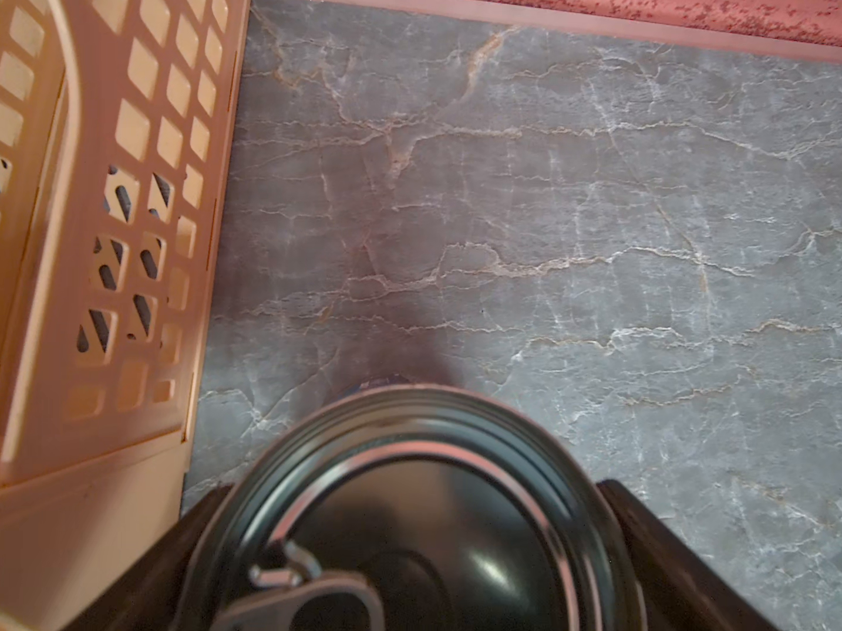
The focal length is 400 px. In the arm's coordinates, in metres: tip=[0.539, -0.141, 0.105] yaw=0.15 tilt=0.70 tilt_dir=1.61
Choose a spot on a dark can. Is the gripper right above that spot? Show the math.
Dark can: at (410, 539)
Where the gripper would land: (413, 503)
Offset right in the image ≈ -0.002 m
Offset up in the image ≈ -0.001 m
Image right, in the arm's axes = (cos(yaw), sin(yaw)) = (cos(0.15), sin(0.15)) = (0.989, 0.149)
Image up, in the arm's axes = (-sin(yaw), cos(yaw)) = (-0.149, 0.989)
Move = offset right × image right + offset up × image up = -0.002 × (0.989, 0.149) + (-0.001) × (-0.149, 0.989) = (-0.002, -0.001) m
New position = tip + move = (0.539, -0.141) + (-0.002, -0.001) = (0.537, -0.142) m
Length of the move = √((-0.002)² + (-0.001)²) = 0.002 m
Lined up (within 0.02 m)? 0.002 < 0.02, so yes
